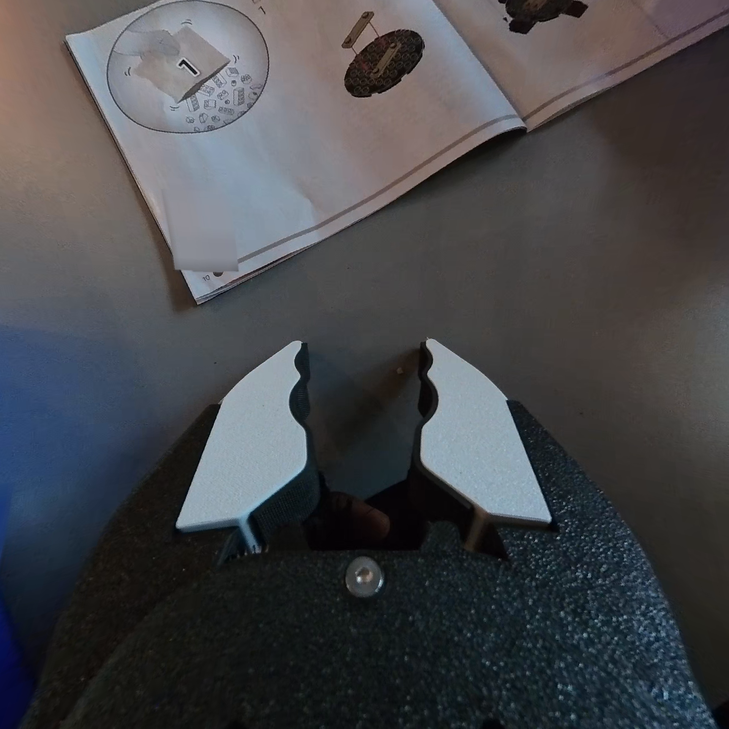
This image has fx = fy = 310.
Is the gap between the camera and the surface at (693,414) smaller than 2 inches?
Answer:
no
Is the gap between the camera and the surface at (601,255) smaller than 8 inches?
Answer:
yes
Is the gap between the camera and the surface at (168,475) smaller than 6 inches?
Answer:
yes
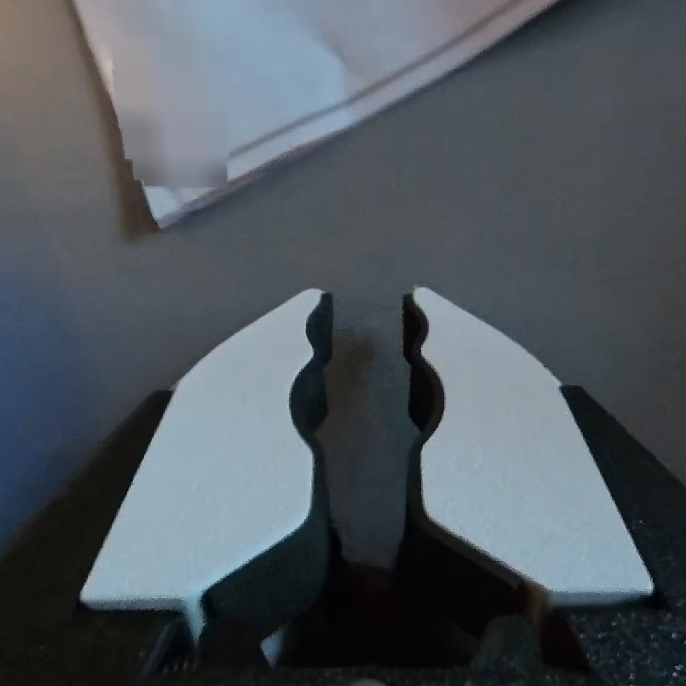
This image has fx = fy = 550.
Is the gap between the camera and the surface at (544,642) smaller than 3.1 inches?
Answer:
yes
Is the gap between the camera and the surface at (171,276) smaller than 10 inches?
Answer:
yes
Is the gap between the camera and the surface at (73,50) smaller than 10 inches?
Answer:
yes
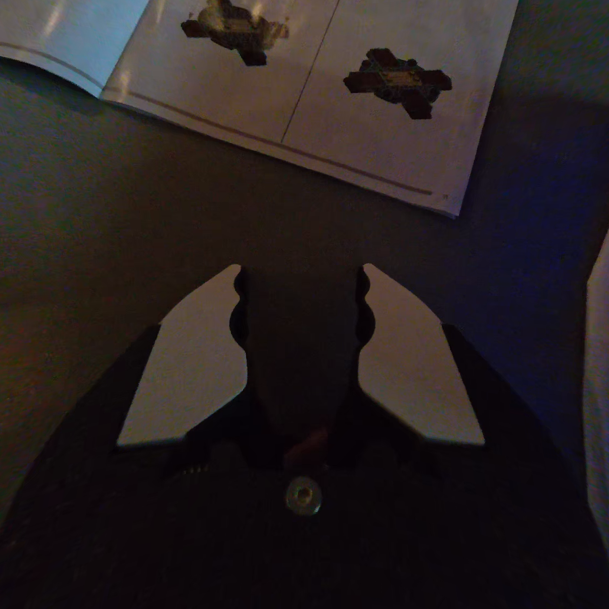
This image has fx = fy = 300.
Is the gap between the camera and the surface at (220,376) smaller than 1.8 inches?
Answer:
no
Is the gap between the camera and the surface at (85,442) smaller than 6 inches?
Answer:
yes
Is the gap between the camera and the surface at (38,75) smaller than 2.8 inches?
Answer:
no
